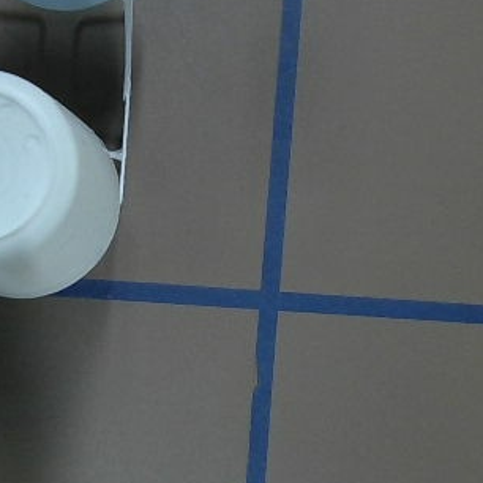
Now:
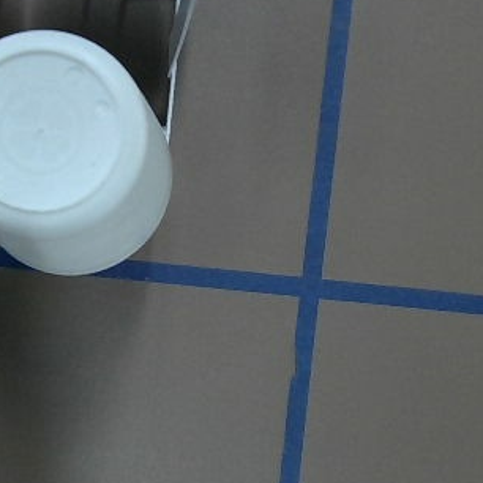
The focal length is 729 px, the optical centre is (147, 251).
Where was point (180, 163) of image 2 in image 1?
[138, 183]
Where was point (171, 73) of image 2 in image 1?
[125, 97]
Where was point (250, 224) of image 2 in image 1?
[208, 241]
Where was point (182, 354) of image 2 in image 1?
[146, 369]
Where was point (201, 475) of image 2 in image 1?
out of view
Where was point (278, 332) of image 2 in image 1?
[239, 344]
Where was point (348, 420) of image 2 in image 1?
[310, 428]
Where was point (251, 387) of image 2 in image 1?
[215, 399]
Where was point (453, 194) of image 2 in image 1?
[405, 205]
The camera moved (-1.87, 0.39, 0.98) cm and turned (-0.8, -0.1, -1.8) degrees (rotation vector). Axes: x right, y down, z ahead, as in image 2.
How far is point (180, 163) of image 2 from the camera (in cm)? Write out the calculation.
Same point in image 1: (138, 183)
Lens distortion: small
With the camera's turn undone = (138, 183) rotated by (0.8, 0.1, 1.8) degrees = (142, 172)
Parallax in x = 142 - 180 = -38 px
Pixels from centre = 142 - 147 = -5 px
Depth = (focal length · move right - pixels from centre · move ahead) / parallax = (729 · (-1.87) - (-5) · 0.98) / (-38) = (-1363.23 - (-4.9)) / (-38) = -1358.33 / (-38) = 35.7 cm
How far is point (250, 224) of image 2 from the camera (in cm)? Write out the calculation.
Same point in image 1: (208, 241)
Lens distortion: small
With the camera's turn undone = (208, 241) rotated by (0.8, 0.1, 1.8) degrees = (210, 233)
Parallax in x = 210 - 250 = -40 px
Pixels from centre = 210 - 147 = 63 px
Depth = (focal length · move right - pixels from centre · move ahead) / parallax = (729 · (-1.87) - 63 · 0.98) / (-40) = (-1363.23 - 61.74) / (-40) = -1424.97 / (-40) = 35.6 cm
